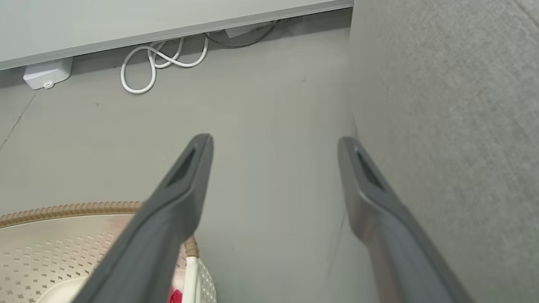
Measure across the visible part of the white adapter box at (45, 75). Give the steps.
Physical size ≈ 9.9 cm
Opposite edges: (24, 80), (70, 70)
Size in pixels = sqrt((70 - 24)^2 + (80 - 70)^2) = 47 px
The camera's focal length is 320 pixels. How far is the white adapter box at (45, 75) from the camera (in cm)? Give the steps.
Depth = focal length * physical size / size in pixels = 320 * 9.9 / 47 = 67.4 cm
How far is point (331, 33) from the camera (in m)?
0.682
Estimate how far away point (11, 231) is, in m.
0.315
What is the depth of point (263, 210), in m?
0.451
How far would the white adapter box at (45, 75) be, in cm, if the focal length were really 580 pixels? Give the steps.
Depth = focal length * physical size / size in pixels = 580 * 9.9 / 47 = 122.2 cm
